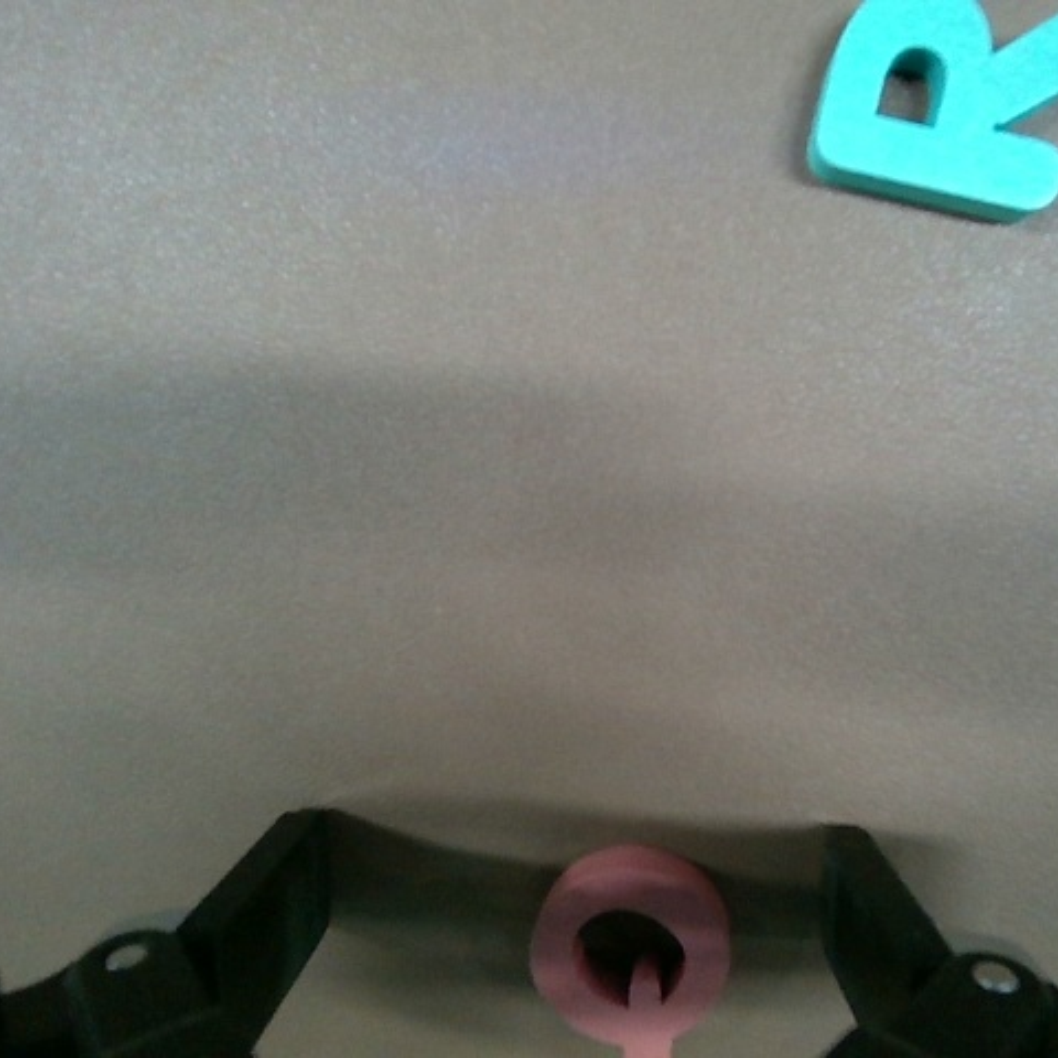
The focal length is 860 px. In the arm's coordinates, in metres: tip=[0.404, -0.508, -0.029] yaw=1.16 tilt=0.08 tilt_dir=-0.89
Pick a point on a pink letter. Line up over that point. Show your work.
Pink letter: at (631, 959)
Where the gripper would land: (579, 861)
Gap right in the image ≈ 0.010 m
Gap up in the image ≈ -0.006 m
Image right, in the arm's axes = (cos(yaw), sin(yaw)) = (cos(1.16), sin(1.16)) = (0.399, 0.917)
Image up, in the arm's axes = (-sin(yaw), cos(yaw)) = (-0.917, 0.399)
Move = gap right * image right + gap up * image up = 0.010 * (0.399, 0.917) + (-0.006) * (-0.917, 0.399) = (0.009, 0.007) m
New position = tip + move = (0.404, -0.508) + (0.009, 0.007) = (0.413, -0.501) m
Distance to move = sqrt(0.009^2 + 0.007^2) = 0.011 m
Lined up before the move (within 0.02 m)? 0.011 < 0.02, so yes
